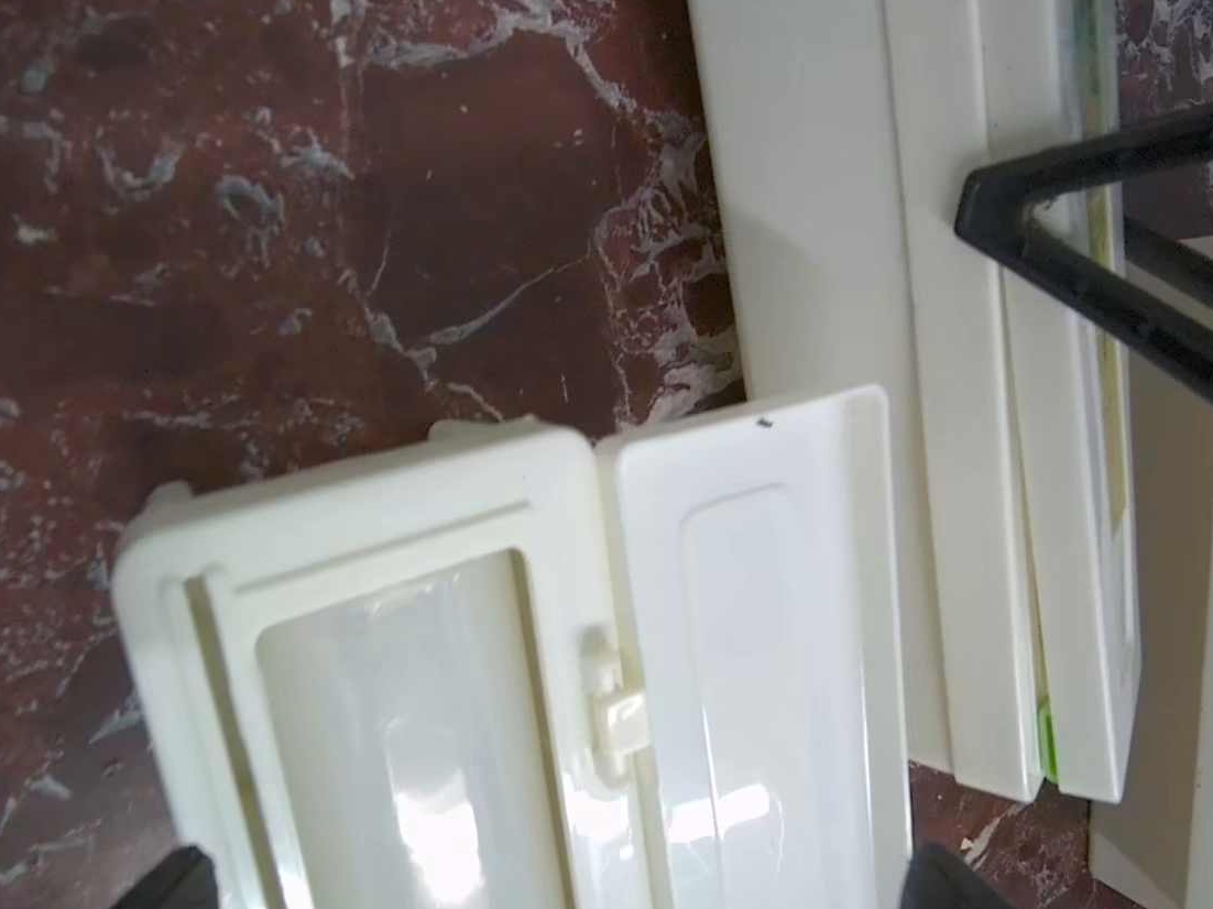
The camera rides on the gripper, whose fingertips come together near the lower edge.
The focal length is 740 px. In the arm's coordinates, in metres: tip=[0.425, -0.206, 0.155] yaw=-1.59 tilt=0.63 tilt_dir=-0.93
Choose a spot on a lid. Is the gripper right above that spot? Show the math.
Lid: at (400, 712)
Going straight down, the gripper lands at: (389, 683)
Error right in the image ≈ 0.003 m
Error up in the image ≈ -0.007 m
Image right, in the arm's axes = (cos(yaw), sin(yaw)) = (cos(-1.59), sin(-1.59)) = (-0.019, -1.000)
Image up, in the arm's axes = (-sin(yaw), cos(yaw)) = (1.000, -0.019)
Move = error right × image right + error up × image up = 0.003 × (-0.019, -1.000) + (-0.007) × (1.000, -0.019) = (-0.007, -0.003) m
Goal = tip + move = (0.425, -0.206) + (-0.007, -0.003) = (0.418, -0.209) m
Length of the move = √((-0.007)² + (-0.003)²) = 0.008 m
Lined up (within 0.02 m)? 0.008 < 0.02, so yes
